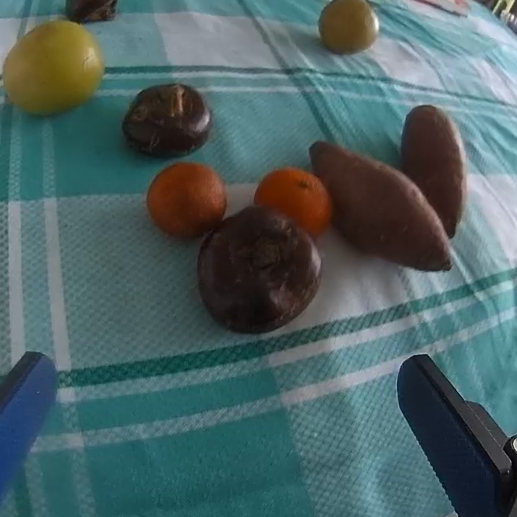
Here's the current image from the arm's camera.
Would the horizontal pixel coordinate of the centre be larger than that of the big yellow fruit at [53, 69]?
yes
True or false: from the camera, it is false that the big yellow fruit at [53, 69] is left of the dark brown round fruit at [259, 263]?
false
